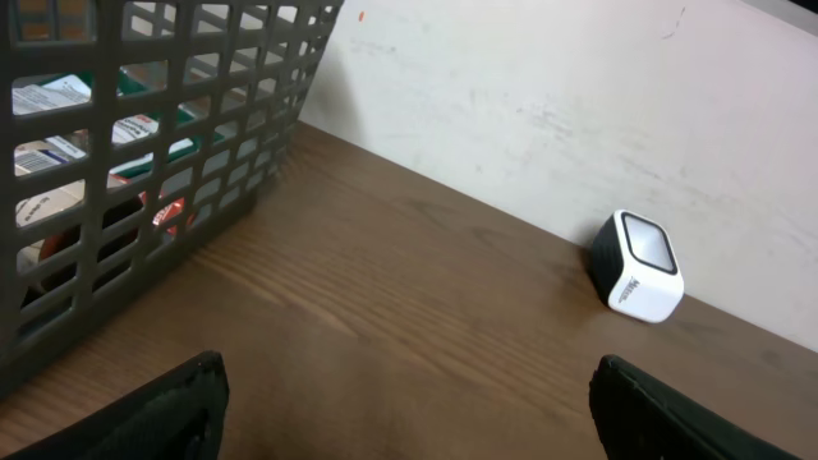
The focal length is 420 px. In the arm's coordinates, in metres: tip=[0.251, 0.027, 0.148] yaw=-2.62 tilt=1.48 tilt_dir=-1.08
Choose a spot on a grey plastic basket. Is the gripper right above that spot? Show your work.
Grey plastic basket: pixel (111, 30)
Spot straight below the gripper: below the picture
Error right in the picture ≈ -0.115 m
Error up in the picture ≈ 0.087 m
Picture right, in the arm's axes = (cos(yaw), sin(yaw)) = (cos(-2.62), sin(-2.62)) = (-0.867, -0.498)
Picture up, in the arm's axes = (-sin(yaw), cos(yaw)) = (0.498, -0.867)
Move = error right * picture right + error up * picture up = -0.115 * (-0.867, -0.498) + 0.087 * (0.498, -0.867) = (0.143, -0.018) m
New position = tip + move = (0.251, 0.027) + (0.143, -0.018) = (0.394, 0.009) m
Distance to move = sqrt(0.143^2 + (-0.018)^2) = 0.144 m
Lined up (within 0.02 m)? 0.144 >= 0.02, so no
